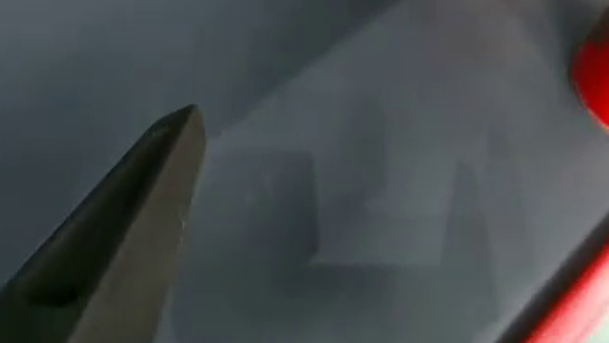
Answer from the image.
Prompt: Estimate the distance that separates the spot at (x=356, y=285) and the spot at (x=470, y=71). I need it in inches. Reply in plain English.
Response: The distance of the spot at (x=356, y=285) from the spot at (x=470, y=71) is about 4.2 in.

Prompt: how far between the spot at (x=553, y=167) and the spot at (x=245, y=271)
I need it in inches. Reply in plain English.
Response: A straight line from the spot at (x=553, y=167) to the spot at (x=245, y=271) would be 5.1 in long.

Prompt: What's the distance to the spot at (x=553, y=167) from the camera position? I need it in inches. Reply in plain English.
Response: From where the picture was taken, the spot at (x=553, y=167) is about 9.0 in away.

Prompt: distance from the spot at (x=386, y=20) to the spot at (x=305, y=117)? I need it in inches. Reply in plain English.
Response: Straight-line distance, the spot at (x=386, y=20) to the spot at (x=305, y=117): 2.4 in.

